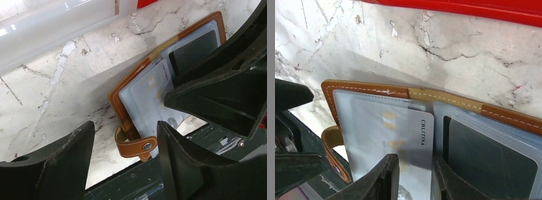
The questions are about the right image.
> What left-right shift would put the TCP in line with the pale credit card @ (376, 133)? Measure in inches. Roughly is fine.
left by 1 inch
